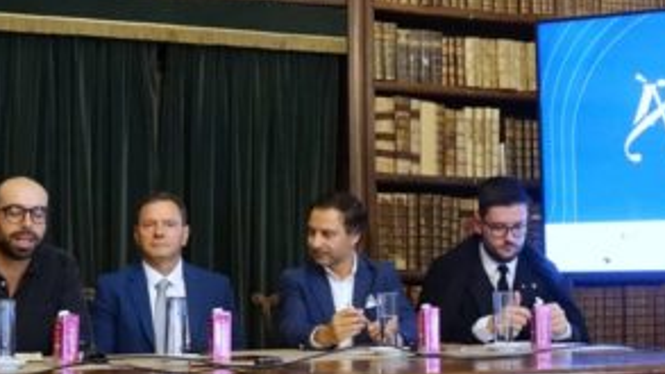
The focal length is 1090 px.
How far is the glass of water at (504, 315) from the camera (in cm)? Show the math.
Opposite edges: (506, 290), (506, 342)
Physical size ≈ 13.2 cm
Apparent size = 342 - 290 = 52 px
Depth = focal length * physical size / apparent size = 1090 * 13.2 / 52 = 276.7 cm
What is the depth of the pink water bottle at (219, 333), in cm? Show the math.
Opposite edges: (221, 307), (221, 365)
Physical size ≈ 12.4 cm
Apparent size = 365 - 307 = 58 px
Depth = focal length * physical size / apparent size = 1090 * 12.4 / 58 = 233.0 cm
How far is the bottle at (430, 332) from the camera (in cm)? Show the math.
Opposite edges: (429, 303), (429, 355)
Physical size ≈ 12.4 cm
Apparent size = 355 - 303 = 52 px
Depth = focal length * physical size / apparent size = 1090 * 12.4 / 52 = 259.9 cm
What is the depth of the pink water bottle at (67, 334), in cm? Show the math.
Opposite edges: (66, 310), (68, 366)
Physical size ≈ 12.6 cm
Apparent size = sqrt((68 - 66)^2 + (366 - 310)^2) = 56 px
Depth = focal length * physical size / apparent size = 1090 * 12.6 / 56 = 245.2 cm
